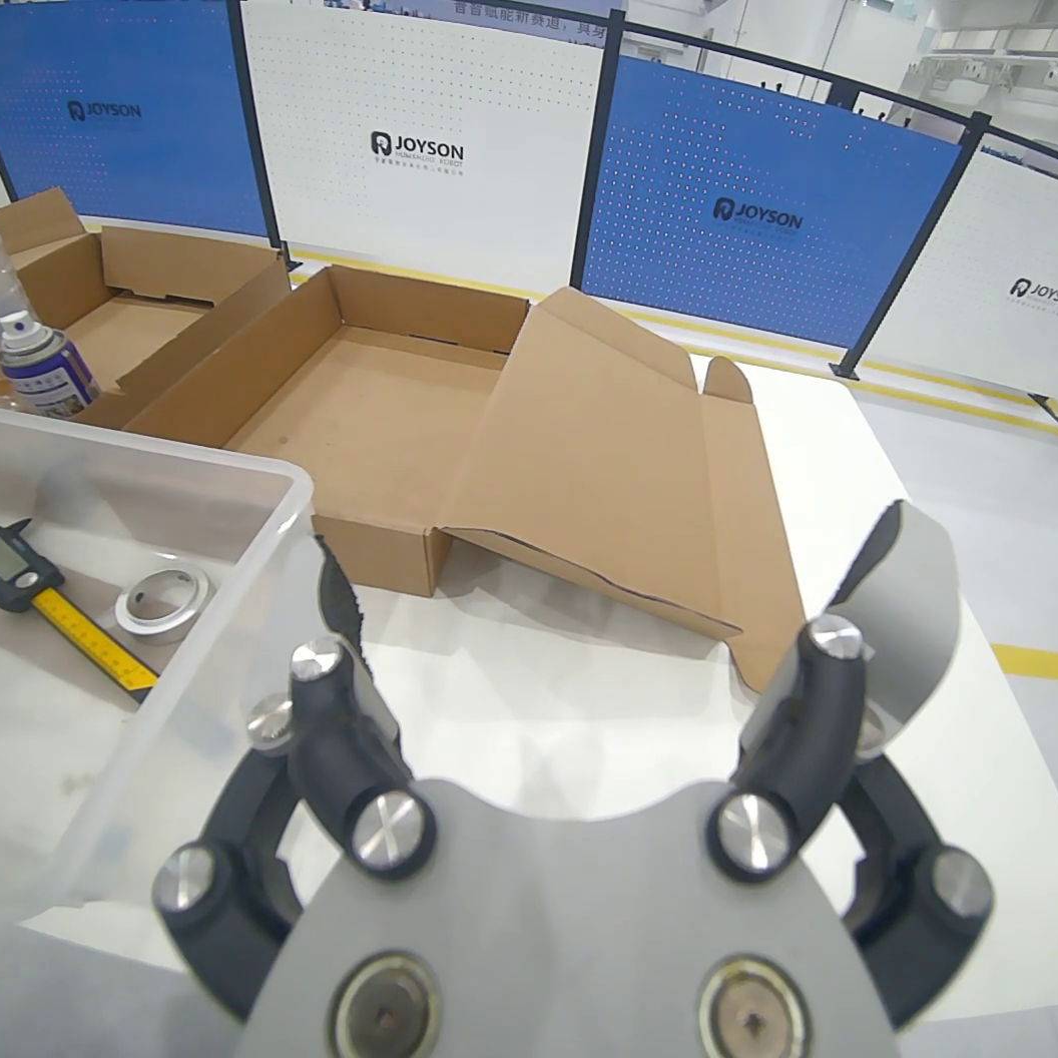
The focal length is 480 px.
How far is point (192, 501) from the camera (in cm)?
26.3
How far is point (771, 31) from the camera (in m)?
2.042
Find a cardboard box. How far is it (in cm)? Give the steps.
Pixel: (579, 457)
Endpoints: (198, 366), (781, 519)
Apparent size = sqrt((781 - 198)^2 + (519 - 366)^2) = 603 px
True size: about 48.0 cm
Depth = focal length * true size / apparent size = 480 * 48.0 / 603 = 38.2 cm
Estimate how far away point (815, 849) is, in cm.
24.6
